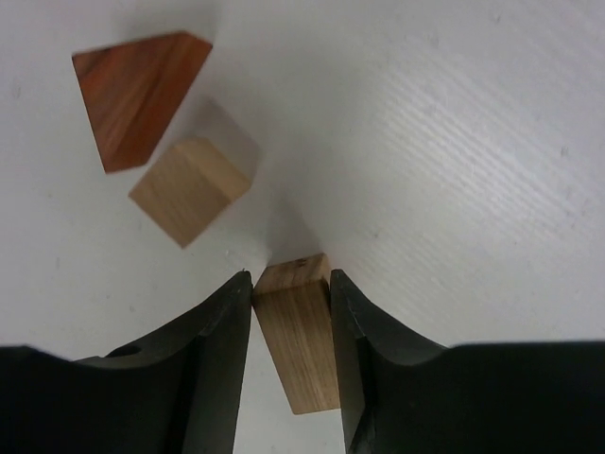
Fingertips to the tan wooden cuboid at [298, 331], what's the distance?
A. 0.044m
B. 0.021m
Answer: B. 0.021m
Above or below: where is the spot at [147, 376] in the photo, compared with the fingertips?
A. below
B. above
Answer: A. below
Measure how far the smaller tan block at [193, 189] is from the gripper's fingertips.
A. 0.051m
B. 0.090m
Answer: A. 0.051m
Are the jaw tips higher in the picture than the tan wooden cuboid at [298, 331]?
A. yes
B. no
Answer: A. yes
